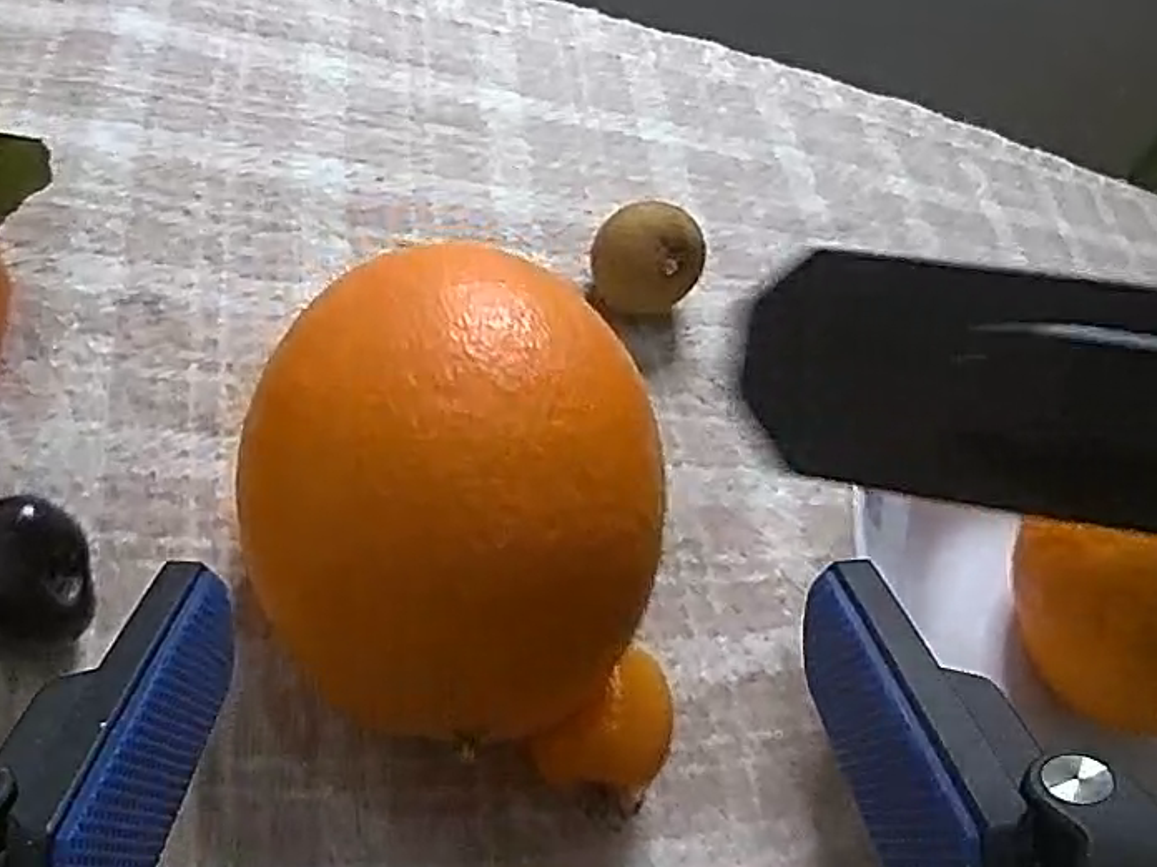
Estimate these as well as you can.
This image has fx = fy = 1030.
Input: Which horizontal direction in the camera image points from the tiny kumquat-sized fruit seen at (615,724) toward the dark plum: left or right?
Output: left
Input: If a grayscale depth render shows close things white and distant things black, which would be blacker, the small brownish fruit seen at (649,254) or the tiny kumquat-sized fruit seen at (615,724)?
Output: the small brownish fruit
Input: With equal real widths, which would appear wider in the image: the dark plum or the small brownish fruit seen at (649,254)?
Output: the dark plum
Input: In the image, which direction should the dark plum be nudged to increase its distance from the small brownish fruit seen at (649,254), right or left?
Output: left
Input: Sweeping your eyes across this photo in one direction, from which side, right or left, should you start so that the small brownish fruit seen at (649,254) is seen before the big orange seen at (454,482)?
Output: right
